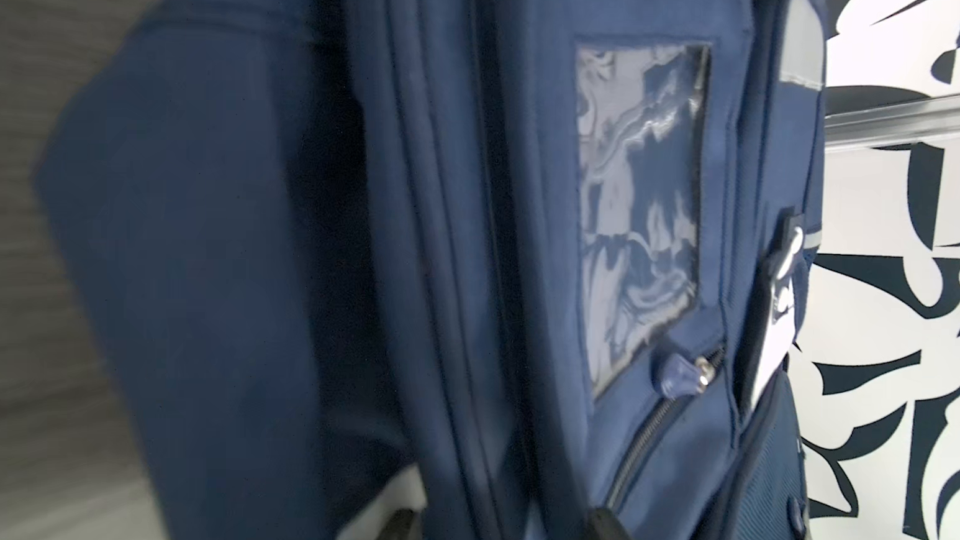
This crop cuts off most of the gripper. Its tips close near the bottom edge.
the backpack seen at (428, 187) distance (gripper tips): 74 mm
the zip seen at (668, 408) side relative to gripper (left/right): right
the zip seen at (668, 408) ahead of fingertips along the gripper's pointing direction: 48 mm
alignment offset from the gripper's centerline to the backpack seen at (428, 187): 11 mm left and 72 mm up
